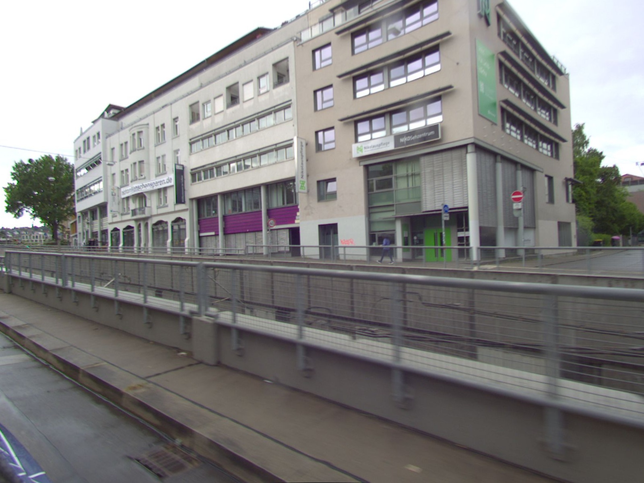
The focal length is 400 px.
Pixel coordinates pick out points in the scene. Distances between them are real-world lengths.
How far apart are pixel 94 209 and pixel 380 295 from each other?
59.8 metres

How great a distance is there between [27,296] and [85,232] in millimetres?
64655

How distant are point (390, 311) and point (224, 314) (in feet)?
29.0

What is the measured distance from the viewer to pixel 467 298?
421 inches

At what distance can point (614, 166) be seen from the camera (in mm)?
61224

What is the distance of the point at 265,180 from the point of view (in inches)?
1320

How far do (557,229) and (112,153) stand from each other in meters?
53.6

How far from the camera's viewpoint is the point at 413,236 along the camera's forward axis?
88.8 feet

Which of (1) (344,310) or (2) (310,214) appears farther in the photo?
(2) (310,214)

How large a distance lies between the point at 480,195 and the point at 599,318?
1564 centimetres

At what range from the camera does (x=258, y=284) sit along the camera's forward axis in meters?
16.5

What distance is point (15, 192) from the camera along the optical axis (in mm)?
79881

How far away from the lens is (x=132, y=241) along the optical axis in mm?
50608

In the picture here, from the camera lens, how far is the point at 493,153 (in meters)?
25.1

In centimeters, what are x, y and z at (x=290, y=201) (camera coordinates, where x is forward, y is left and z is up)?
(3976, 317, 381)

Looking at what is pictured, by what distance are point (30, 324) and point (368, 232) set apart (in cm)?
2214

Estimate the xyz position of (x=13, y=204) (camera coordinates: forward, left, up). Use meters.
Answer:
(73.48, 56.51, 6.55)

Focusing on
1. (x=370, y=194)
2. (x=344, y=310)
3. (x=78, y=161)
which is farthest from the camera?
(x=78, y=161)

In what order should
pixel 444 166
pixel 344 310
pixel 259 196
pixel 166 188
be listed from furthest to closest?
pixel 166 188 > pixel 259 196 > pixel 444 166 > pixel 344 310

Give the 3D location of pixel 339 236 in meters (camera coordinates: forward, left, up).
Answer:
(28.70, -1.23, 0.33)

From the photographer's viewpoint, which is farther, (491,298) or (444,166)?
(444,166)

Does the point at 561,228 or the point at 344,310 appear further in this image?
the point at 561,228

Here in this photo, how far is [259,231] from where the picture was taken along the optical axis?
35421mm
